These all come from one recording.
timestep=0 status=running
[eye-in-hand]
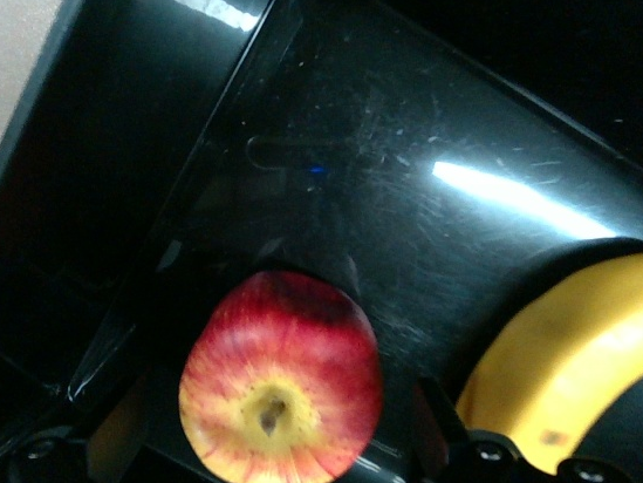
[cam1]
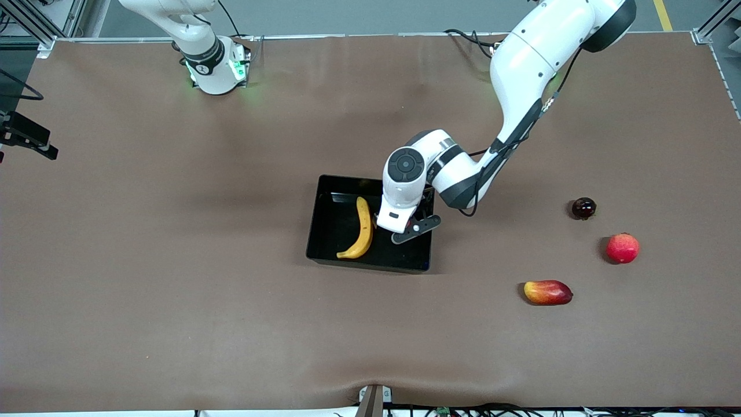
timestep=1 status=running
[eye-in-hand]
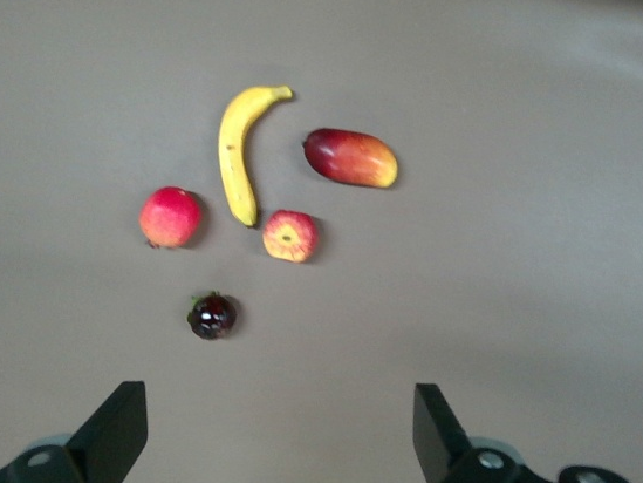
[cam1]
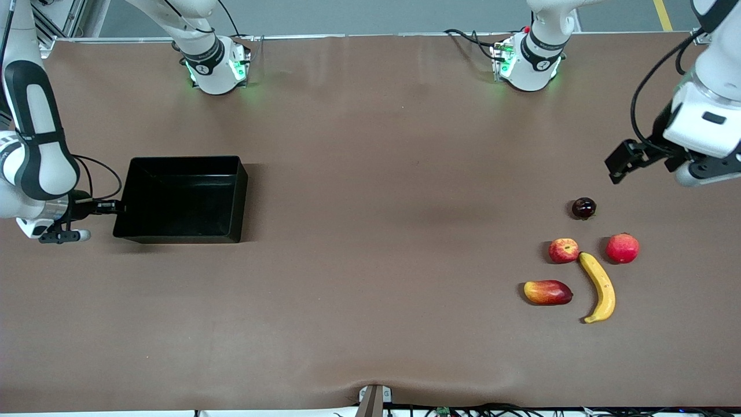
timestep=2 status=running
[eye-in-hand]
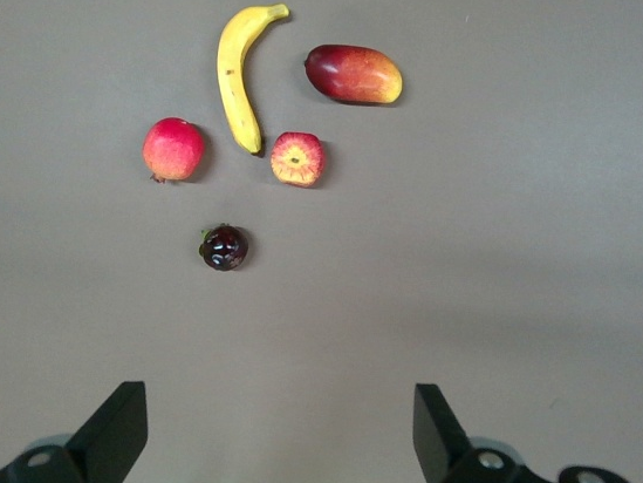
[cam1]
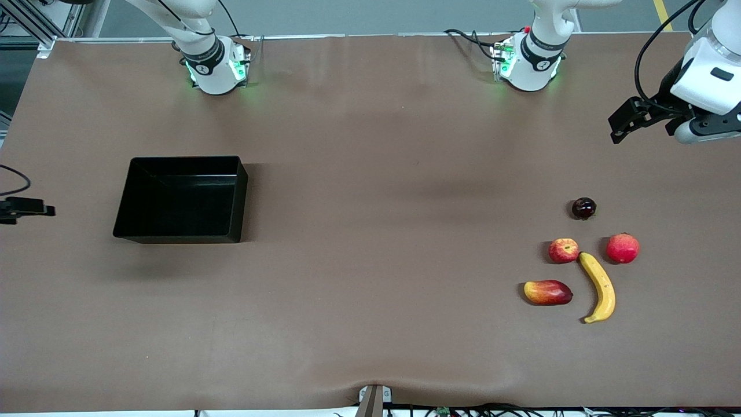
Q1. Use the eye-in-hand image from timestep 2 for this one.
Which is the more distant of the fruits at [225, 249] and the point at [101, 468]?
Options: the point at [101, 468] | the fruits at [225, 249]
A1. the fruits at [225, 249]

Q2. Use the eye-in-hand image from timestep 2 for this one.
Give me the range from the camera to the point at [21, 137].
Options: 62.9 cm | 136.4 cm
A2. 62.9 cm

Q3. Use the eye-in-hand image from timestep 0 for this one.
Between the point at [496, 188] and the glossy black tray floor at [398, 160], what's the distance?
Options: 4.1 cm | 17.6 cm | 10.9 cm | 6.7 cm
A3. 4.1 cm

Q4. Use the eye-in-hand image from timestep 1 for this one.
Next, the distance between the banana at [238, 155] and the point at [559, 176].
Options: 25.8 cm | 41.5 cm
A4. 41.5 cm

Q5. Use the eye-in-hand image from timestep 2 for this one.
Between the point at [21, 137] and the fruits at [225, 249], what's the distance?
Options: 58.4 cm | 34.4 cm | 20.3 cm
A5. 34.4 cm

